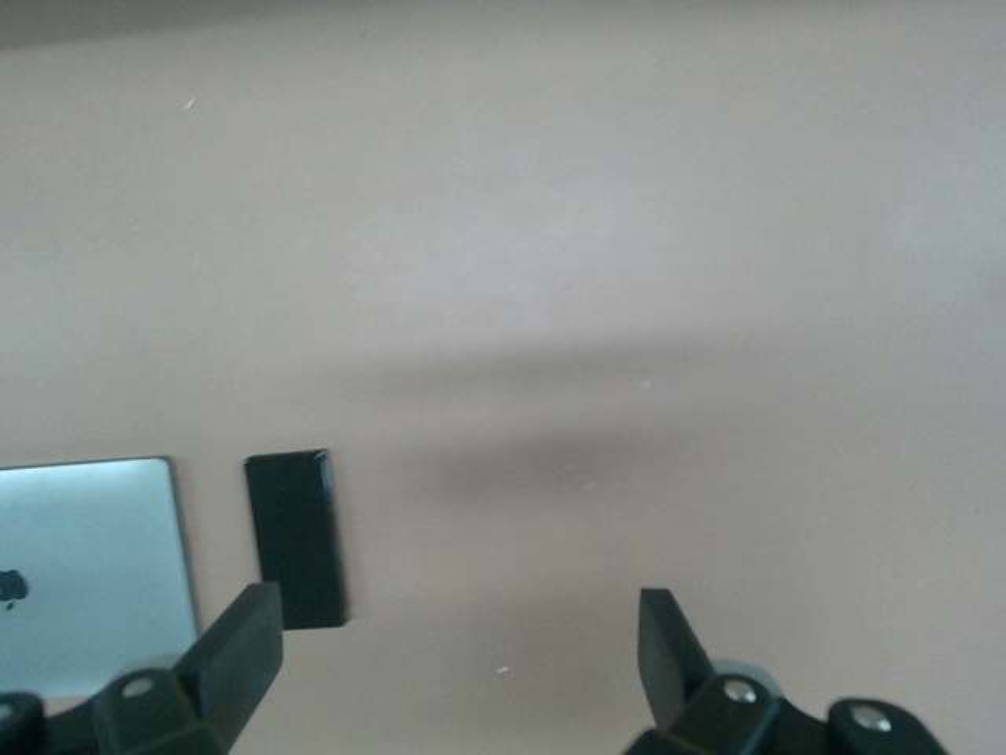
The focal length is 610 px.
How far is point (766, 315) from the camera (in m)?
0.50
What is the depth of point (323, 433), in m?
0.52
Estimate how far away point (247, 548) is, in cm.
53.9
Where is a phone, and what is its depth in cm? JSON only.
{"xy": [291, 494], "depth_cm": 52.7}
